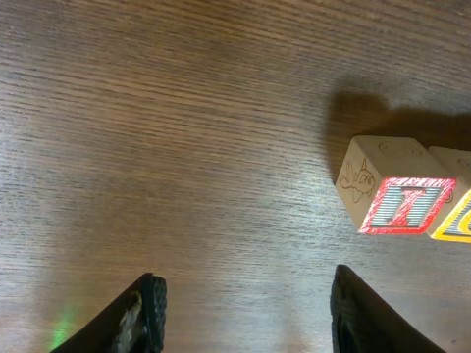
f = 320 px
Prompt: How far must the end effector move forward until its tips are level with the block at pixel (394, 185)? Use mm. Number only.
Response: 32

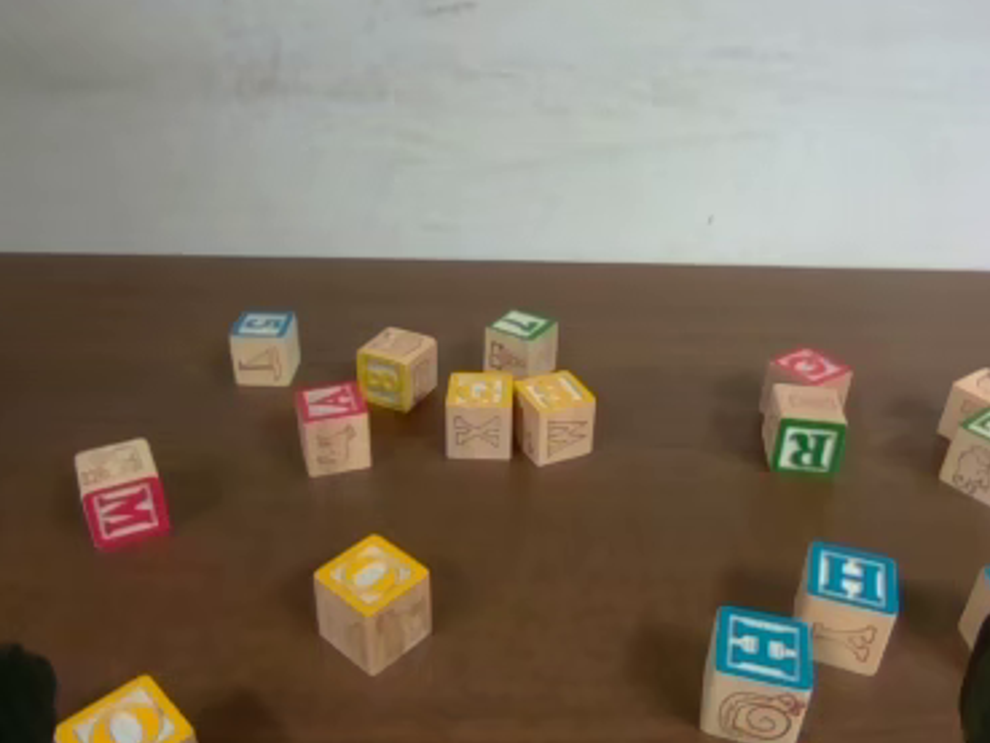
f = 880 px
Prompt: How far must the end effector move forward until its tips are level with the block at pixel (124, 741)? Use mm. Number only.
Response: 105

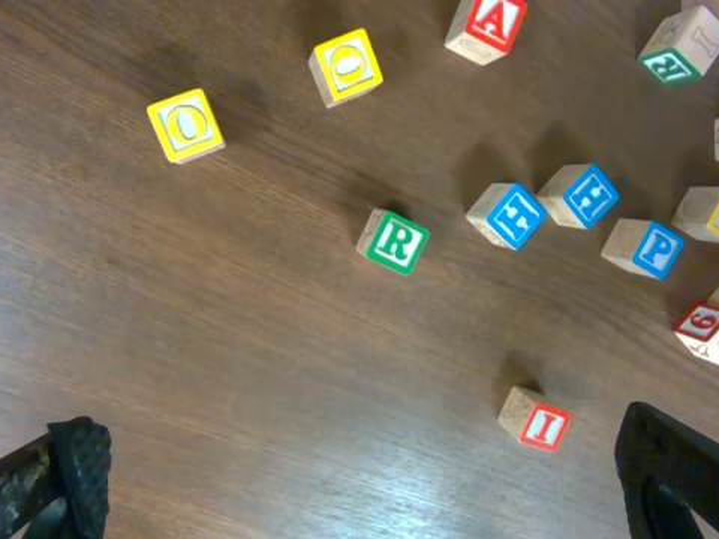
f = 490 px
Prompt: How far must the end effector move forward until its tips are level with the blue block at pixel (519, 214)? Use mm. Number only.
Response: 211

